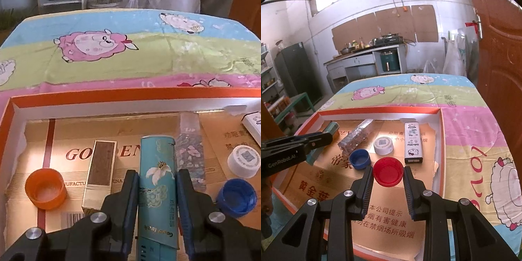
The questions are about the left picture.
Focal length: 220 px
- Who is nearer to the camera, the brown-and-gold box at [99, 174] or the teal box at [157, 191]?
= teal box
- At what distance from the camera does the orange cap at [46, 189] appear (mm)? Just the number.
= 152
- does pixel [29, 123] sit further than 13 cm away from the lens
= Yes
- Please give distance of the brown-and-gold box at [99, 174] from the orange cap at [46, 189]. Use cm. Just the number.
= 4.7
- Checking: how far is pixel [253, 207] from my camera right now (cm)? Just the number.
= 14.7
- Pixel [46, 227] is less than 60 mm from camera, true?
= No
